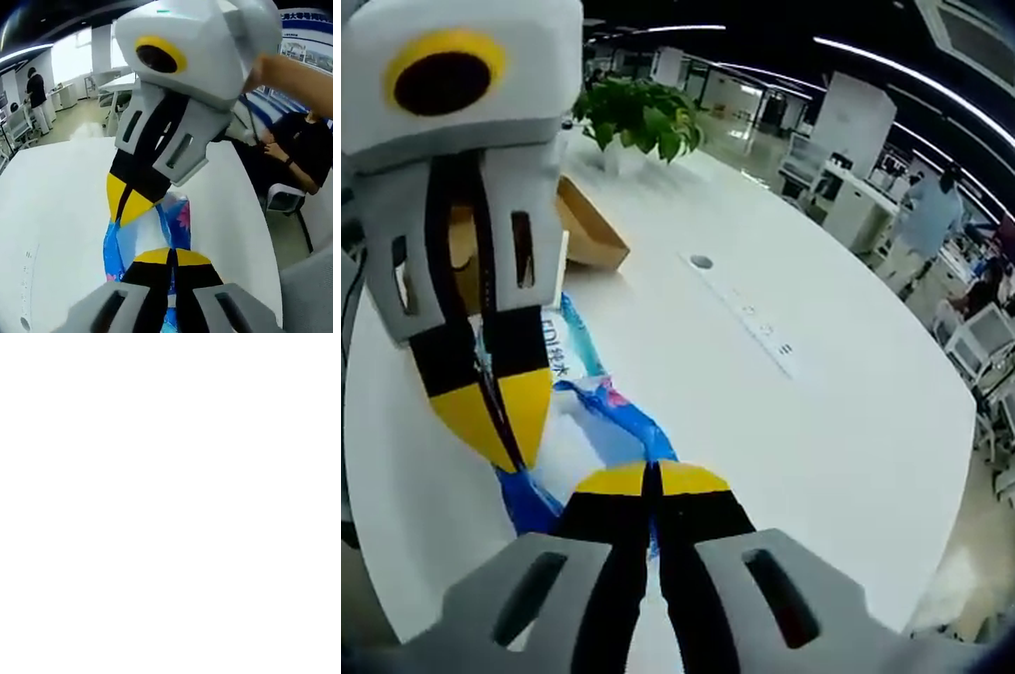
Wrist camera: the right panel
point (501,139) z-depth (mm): 65
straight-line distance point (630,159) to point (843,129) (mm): 5248
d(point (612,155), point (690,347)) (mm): 614
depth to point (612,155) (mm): 677
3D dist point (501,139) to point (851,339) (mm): 572
